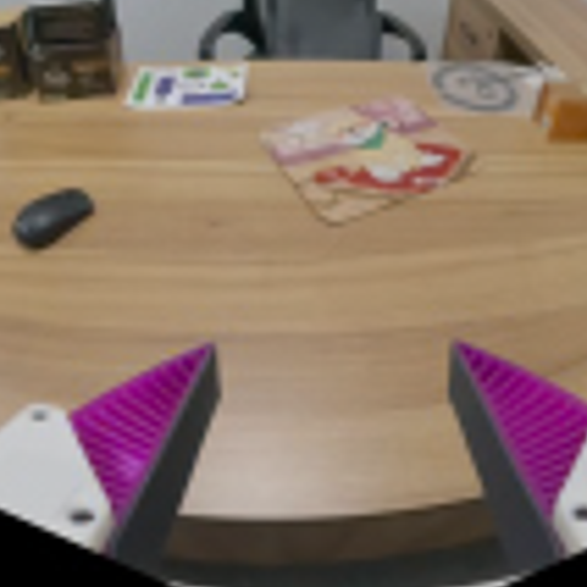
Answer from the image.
- How far off is the spot at column 285, row 157 from whoever took this picture? Use m.
= 0.616
- At which pixel can you see the mouse, and how far away, in m?
= column 58, row 218, 0.508 m
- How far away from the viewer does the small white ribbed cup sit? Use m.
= not in the image
